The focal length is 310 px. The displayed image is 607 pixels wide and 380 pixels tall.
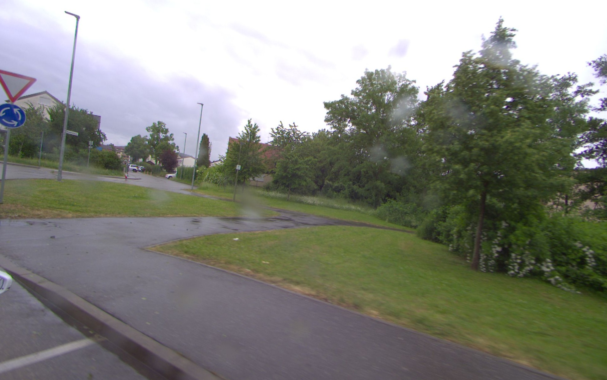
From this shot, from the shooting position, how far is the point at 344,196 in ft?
128

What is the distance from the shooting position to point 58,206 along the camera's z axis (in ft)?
29.8

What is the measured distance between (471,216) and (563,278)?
2888 mm

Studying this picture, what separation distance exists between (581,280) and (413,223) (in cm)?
1448

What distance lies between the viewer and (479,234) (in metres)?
9.14

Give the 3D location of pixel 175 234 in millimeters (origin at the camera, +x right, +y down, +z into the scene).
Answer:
(-3309, 891, 8013)

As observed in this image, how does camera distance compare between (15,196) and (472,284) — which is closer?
(472,284)

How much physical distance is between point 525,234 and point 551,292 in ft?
4.88

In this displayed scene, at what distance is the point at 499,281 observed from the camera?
8.11m

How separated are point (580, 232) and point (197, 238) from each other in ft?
35.3

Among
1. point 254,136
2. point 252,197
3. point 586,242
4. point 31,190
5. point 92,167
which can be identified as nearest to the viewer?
point 586,242

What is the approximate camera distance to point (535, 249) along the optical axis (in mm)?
8754

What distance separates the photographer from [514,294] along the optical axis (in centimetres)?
676

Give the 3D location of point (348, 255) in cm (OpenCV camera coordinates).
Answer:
(114, 144, 822)

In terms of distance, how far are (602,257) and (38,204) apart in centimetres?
1575

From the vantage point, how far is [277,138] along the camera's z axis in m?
48.0

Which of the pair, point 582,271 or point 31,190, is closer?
point 582,271

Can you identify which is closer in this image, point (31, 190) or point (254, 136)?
point (31, 190)

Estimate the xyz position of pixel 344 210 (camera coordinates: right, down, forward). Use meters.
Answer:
(3.80, 1.11, 30.15)

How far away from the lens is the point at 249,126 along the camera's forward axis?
3431cm

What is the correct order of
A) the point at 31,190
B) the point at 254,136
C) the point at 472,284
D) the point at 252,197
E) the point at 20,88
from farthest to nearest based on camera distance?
the point at 254,136, the point at 252,197, the point at 31,190, the point at 20,88, the point at 472,284

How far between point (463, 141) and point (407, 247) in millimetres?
4475

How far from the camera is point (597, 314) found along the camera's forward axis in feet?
20.0
